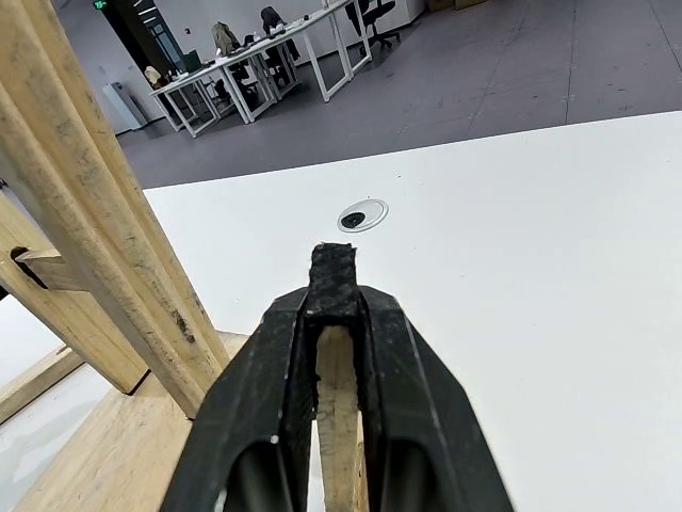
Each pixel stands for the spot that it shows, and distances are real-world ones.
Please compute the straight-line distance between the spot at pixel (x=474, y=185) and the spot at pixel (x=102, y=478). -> The distance is about 38 cm.
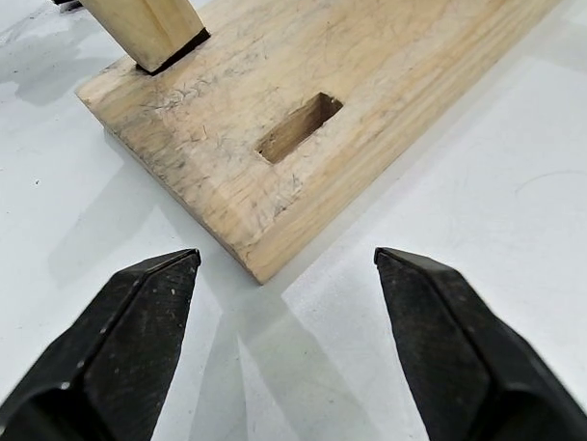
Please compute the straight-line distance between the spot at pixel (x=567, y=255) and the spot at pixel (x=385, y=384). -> The distance is about 8 cm.
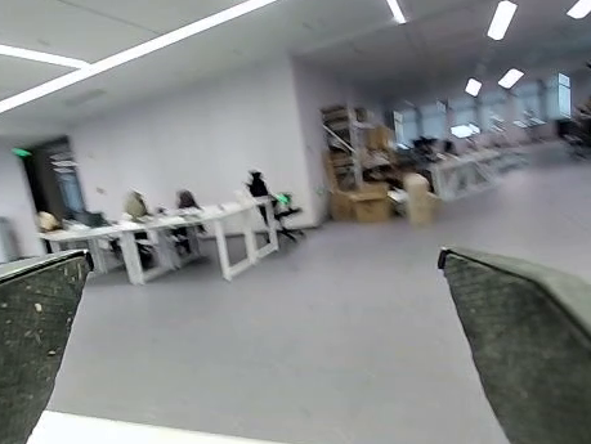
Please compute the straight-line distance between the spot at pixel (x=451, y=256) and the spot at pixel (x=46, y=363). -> The distance is about 9 cm.
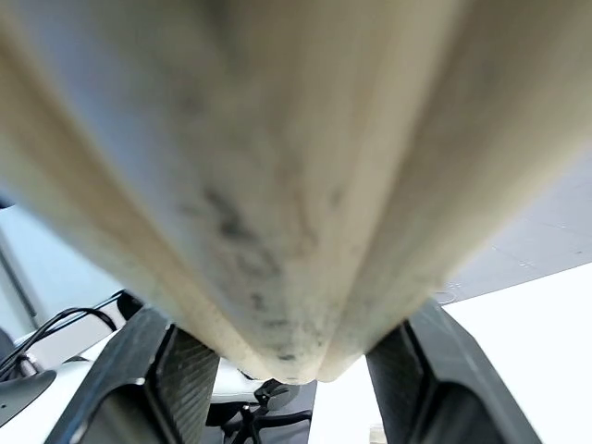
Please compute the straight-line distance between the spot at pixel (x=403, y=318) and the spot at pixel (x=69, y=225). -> The distance is about 7 cm.
